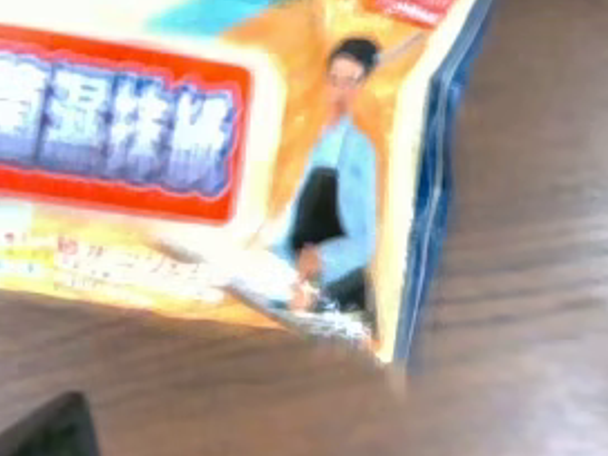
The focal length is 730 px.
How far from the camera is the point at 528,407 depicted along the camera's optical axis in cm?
28.0

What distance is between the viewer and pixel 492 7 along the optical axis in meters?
0.217

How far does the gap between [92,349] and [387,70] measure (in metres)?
0.137

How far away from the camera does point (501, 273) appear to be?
10.09 inches

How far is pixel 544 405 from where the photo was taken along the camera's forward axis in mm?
281

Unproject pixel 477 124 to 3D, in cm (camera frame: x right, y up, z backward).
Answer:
(5.8, 3.4, -23.5)

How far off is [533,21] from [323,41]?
8.2 cm

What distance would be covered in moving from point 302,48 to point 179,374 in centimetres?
12.9

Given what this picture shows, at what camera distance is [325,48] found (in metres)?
0.184

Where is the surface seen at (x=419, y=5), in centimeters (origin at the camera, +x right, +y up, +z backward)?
(3.0, 5.9, -18.6)

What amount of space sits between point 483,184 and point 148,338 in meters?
0.124

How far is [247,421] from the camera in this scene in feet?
0.882

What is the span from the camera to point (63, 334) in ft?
0.815

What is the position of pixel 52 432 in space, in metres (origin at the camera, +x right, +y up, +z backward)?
(-0.028, -0.023, -0.088)

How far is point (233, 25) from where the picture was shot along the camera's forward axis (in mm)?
174

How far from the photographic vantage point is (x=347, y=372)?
265 mm
